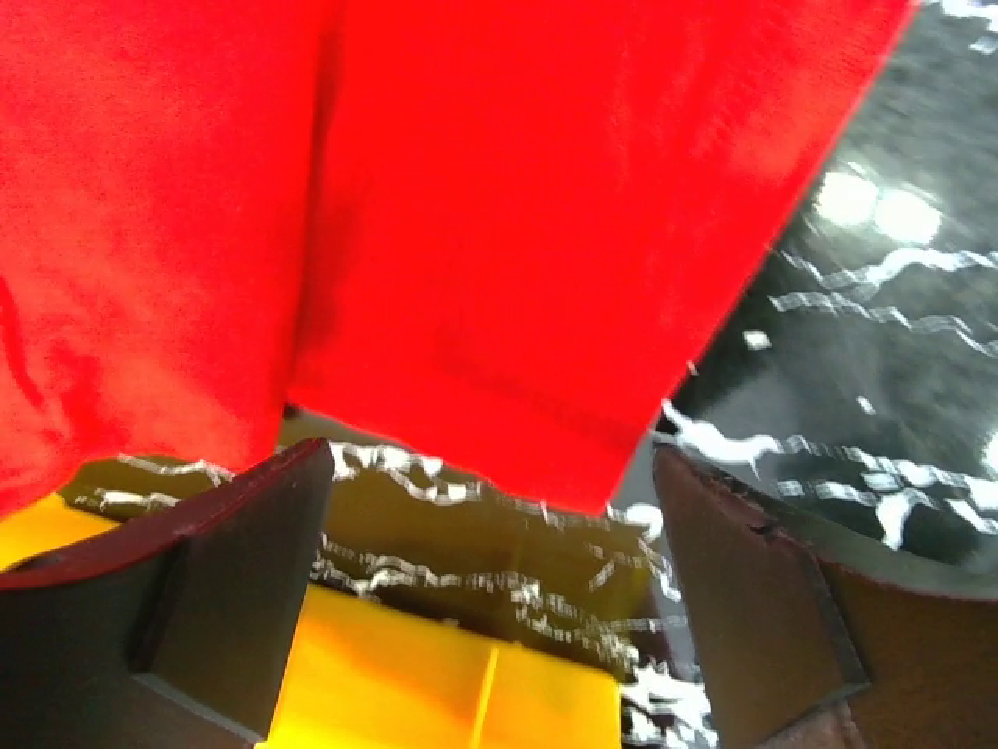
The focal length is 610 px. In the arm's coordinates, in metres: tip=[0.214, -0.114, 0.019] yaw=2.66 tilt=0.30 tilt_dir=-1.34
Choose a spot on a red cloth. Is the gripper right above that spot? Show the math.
Red cloth: pixel (473, 250)
Going straight down, the gripper lands at: (501, 433)
Error right in the image ≈ -0.008 m
Error up in the image ≈ 0.049 m
Image right, in the arm's axes = (cos(yaw), sin(yaw)) = (cos(2.66), sin(2.66)) = (-0.886, 0.463)
Image up, in the arm's axes = (-sin(yaw), cos(yaw)) = (-0.463, -0.886)
Move = error right × image right + error up × image up = -0.008 × (-0.886, 0.463) + 0.049 × (-0.463, -0.886) = (-0.016, -0.047) m
New position = tip + move = (0.214, -0.114) + (-0.016, -0.047) = (0.198, -0.161) m
Length of the move = √((-0.016)² + (-0.047)²) = 0.050 m
Lined up (within 0.02 m)? 0.050 ≥ 0.02, so no
